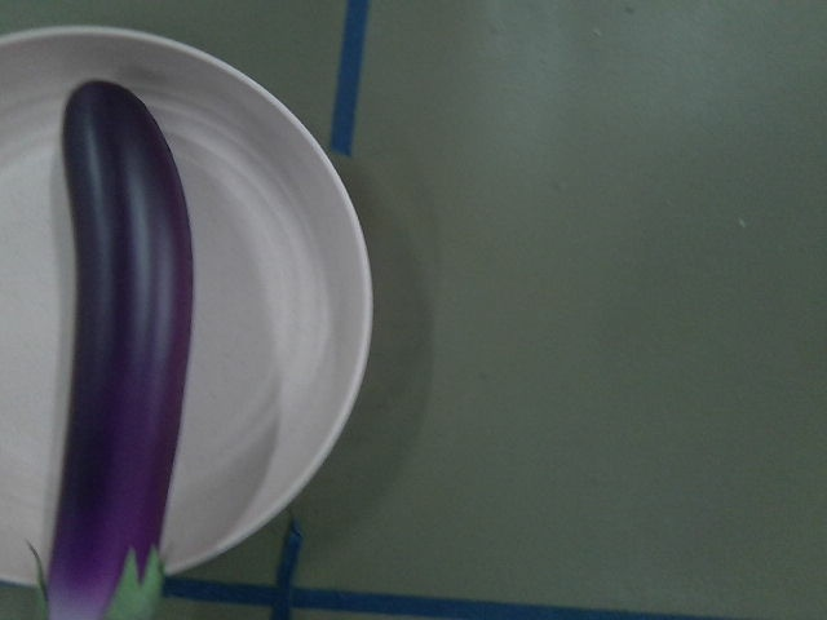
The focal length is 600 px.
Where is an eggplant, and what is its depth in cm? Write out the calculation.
Location: (127, 206)
Edges: (73, 350), (187, 354)
Size in the image = sqrt((187 - 73)^2 + (354 - 350)^2) = 114 px
True size ≈ 4.4 cm
Distance from the camera = focal length * true size / size in the image = 600 * 4.4 / 114 = 23.2 cm
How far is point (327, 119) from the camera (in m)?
0.266
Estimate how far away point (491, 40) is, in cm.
27.1
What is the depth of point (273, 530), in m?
0.272
